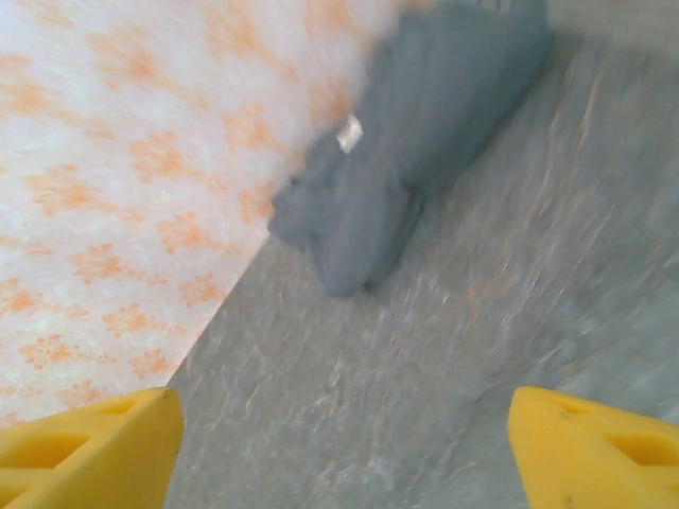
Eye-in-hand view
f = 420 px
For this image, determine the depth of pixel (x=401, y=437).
roughly 31.6 centimeters

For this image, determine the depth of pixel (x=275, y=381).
roughly 43.6 centimeters

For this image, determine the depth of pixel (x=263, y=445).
roughly 42.0 centimeters

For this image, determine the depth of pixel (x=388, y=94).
roughly 38.2 centimeters

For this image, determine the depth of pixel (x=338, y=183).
roughly 39.1 centimeters

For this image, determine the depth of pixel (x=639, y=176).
roughly 25.5 centimeters

